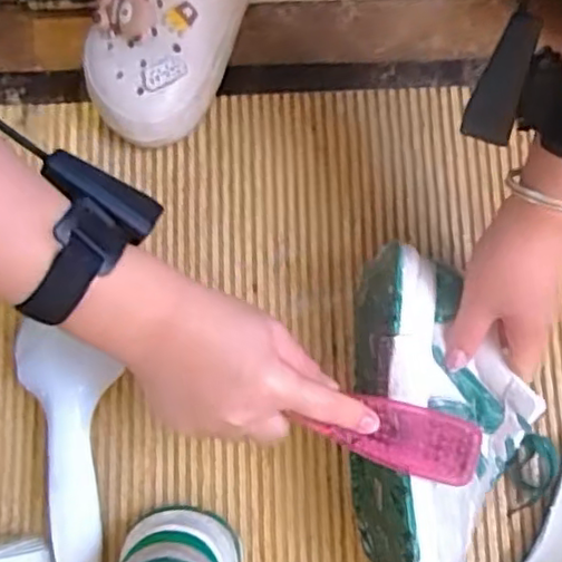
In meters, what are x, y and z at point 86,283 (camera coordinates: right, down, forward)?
(-0.099, 0.002, 0.358)

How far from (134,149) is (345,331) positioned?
22.8 cm

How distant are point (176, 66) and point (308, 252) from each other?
17.1 centimetres

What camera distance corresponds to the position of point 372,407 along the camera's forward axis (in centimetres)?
41.5

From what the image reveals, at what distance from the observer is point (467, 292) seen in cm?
42.7

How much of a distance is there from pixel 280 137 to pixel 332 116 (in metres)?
0.047

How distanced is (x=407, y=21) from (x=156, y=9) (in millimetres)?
216

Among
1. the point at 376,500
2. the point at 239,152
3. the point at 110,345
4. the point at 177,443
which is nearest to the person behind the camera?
the point at 110,345

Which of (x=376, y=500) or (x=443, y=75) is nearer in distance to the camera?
(x=376, y=500)

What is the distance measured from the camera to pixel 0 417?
519mm

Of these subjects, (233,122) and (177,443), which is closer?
(177,443)

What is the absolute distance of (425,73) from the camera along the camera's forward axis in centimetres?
59.2

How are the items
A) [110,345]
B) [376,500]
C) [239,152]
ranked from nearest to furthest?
[110,345] < [376,500] < [239,152]

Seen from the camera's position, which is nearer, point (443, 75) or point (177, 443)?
point (177, 443)

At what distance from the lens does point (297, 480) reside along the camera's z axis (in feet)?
1.623

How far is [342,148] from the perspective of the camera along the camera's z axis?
56.2 centimetres

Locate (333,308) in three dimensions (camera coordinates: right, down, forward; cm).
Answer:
(4.2, 2.2, 52.7)

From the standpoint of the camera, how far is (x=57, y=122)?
585mm

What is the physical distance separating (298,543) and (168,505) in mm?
98

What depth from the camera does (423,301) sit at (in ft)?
1.459

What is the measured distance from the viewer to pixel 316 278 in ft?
1.755

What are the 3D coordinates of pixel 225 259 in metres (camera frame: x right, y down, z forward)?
(-0.042, -0.016, 0.543)

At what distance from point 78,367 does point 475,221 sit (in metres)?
0.321
